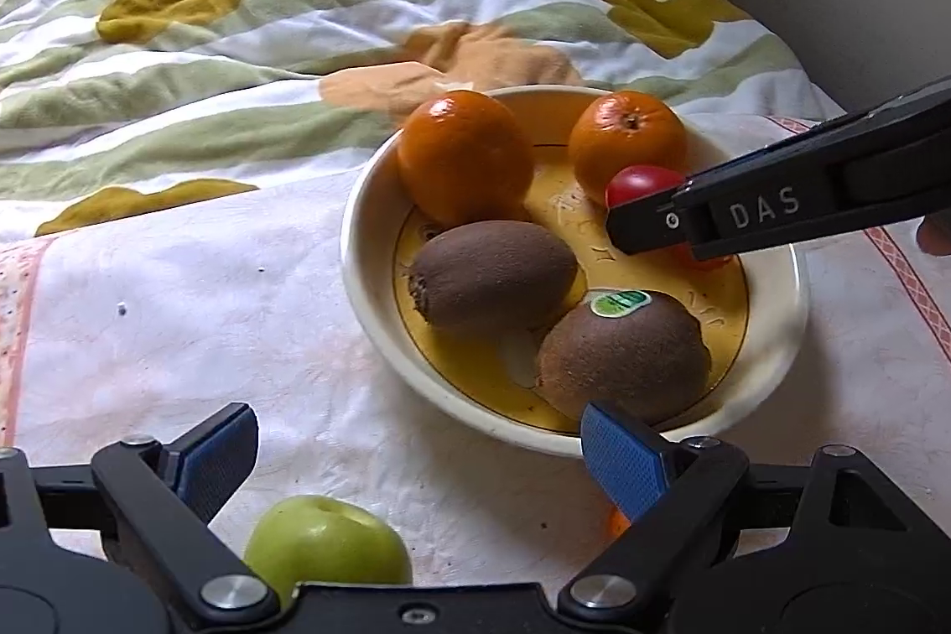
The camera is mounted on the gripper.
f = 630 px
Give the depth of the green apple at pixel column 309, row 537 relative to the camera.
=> 6.4 inches
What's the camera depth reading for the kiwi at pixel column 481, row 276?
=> 9.0 inches
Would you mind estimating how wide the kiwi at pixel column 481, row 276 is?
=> 1.7 inches
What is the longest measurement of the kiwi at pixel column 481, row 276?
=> 2.5 inches
